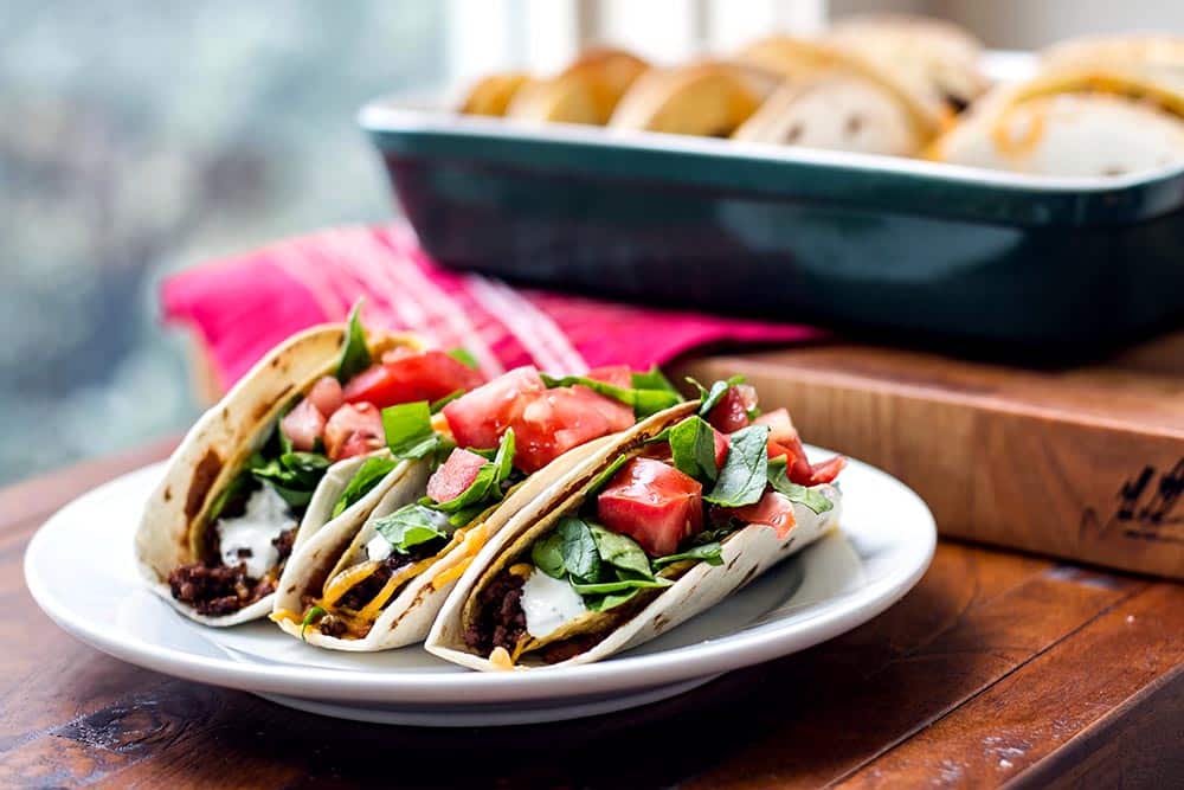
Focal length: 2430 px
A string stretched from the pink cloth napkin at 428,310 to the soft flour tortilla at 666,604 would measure 14 in.
